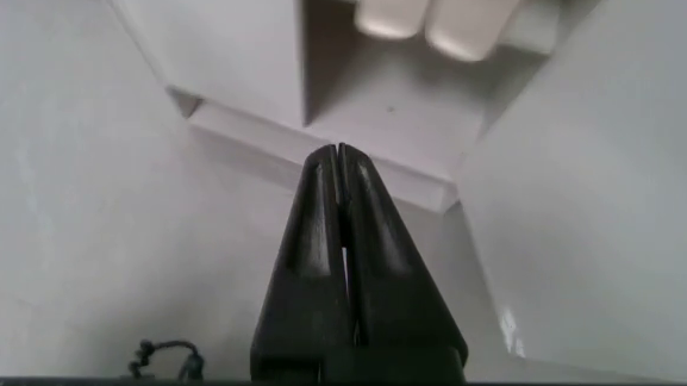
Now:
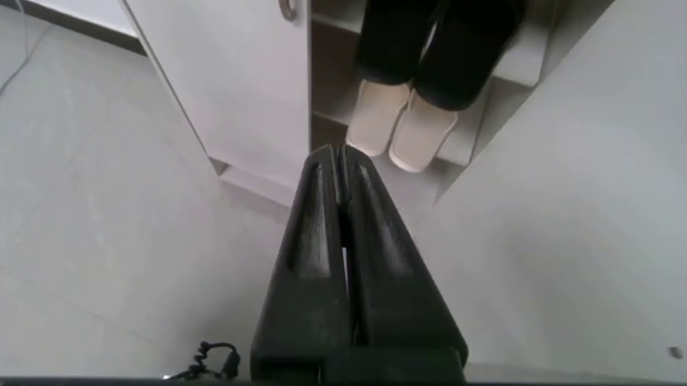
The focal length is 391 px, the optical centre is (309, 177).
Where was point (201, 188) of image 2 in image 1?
[168, 140]
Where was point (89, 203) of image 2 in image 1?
[28, 160]
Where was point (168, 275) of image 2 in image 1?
[122, 246]
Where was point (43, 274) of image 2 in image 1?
out of view
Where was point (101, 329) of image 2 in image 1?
[32, 316]
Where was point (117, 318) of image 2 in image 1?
[53, 302]
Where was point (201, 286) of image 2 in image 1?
[164, 259]
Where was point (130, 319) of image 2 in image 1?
[70, 303]
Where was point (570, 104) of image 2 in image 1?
out of view
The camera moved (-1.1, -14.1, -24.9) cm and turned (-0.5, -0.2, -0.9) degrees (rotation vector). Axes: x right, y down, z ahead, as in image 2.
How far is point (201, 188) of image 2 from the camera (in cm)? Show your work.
In image 1: (168, 140)
Lens distortion: small
With the camera's turn undone = (168, 140) rotated by (0.5, 0.2, 0.9) degrees = (170, 134)
Parallax in y = 134 - 188 = -54 px
Pixels from centre = 134 - 177 = -43 px
Depth = (focal length * move down - pixels from centre * move ahead) / parallax = (391 * (-14.1) - (-43) * (-24.9)) / (-54) = (-5513.1 - 1070.7) / (-54) = -6583.8 / (-54) = 121.9 cm
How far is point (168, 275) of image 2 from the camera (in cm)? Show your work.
In image 1: (122, 246)
Lens distortion: small
With the camera's turn undone = (122, 246) rotated by (0.5, 0.2, 0.9) degrees = (123, 239)
Parallax in x = 123 - 168 = -45 px
Pixels from centre = 123 - 309 = -186 px
Depth = (focal length * move right - pixels from centre * move ahead) / parallax = (391 * (-1.1) - (-186) * (-24.9)) / (-45) = (-430.1 - 4631.4) / (-45) = -5061.5 / (-45) = 112.5 cm
